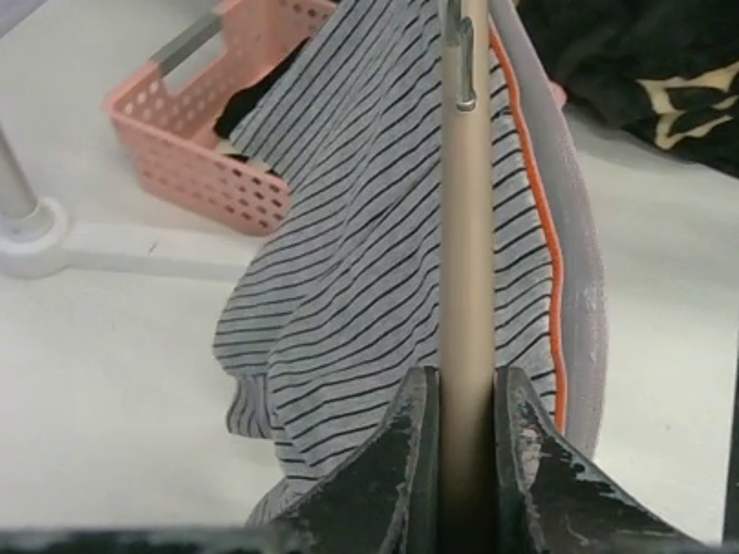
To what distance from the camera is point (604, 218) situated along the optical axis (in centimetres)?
64.7

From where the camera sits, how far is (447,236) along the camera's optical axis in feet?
0.49

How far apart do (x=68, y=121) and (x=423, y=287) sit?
0.60 meters

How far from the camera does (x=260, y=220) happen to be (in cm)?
59.8

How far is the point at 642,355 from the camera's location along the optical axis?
56.1 cm

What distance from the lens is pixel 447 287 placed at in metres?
0.14

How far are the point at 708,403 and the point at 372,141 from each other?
0.42 m

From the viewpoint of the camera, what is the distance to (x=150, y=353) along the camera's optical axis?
0.56 meters

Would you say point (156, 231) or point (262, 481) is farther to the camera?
point (156, 231)

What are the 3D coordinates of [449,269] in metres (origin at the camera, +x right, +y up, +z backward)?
(0.015, 0.001, -0.146)

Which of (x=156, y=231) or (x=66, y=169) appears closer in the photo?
(x=156, y=231)

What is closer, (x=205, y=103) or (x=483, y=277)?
(x=483, y=277)

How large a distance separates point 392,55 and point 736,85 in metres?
0.51

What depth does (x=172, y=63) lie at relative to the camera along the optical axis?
63.8 centimetres

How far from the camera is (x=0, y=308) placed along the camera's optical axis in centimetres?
58.4

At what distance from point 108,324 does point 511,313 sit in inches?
18.14

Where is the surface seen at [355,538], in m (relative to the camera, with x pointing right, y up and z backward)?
(-0.001, -0.025, -0.075)

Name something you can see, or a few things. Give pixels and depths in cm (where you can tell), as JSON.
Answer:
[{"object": "underwear", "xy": [335, 244], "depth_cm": 23.8}, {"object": "hanger bar", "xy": [465, 205]}]
